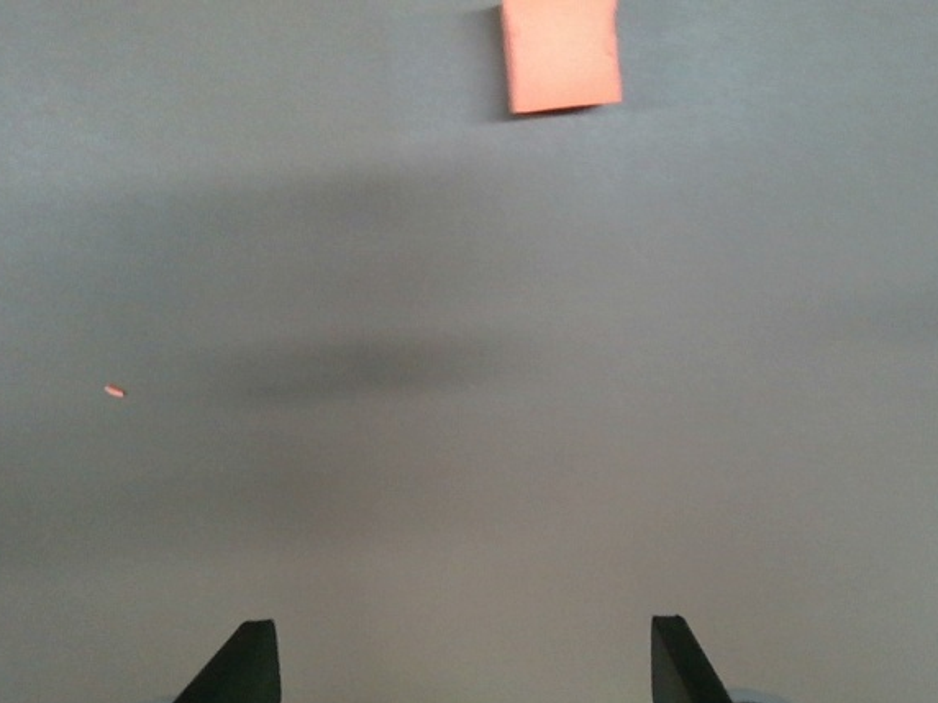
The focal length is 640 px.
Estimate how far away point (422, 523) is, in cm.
52.8
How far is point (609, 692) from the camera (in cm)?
60.3
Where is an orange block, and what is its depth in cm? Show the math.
Pixel: (560, 41)
Edges: (506, 57), (617, 50)
Size in the image = √((617 − 506)² + (57 − 50)²) = 111 px
Real size ≈ 6.1 cm
Depth = focal length × real size ÷ size in the image = 640 × 6.1 ÷ 111 = 35.2 cm
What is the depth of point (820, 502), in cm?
52.2
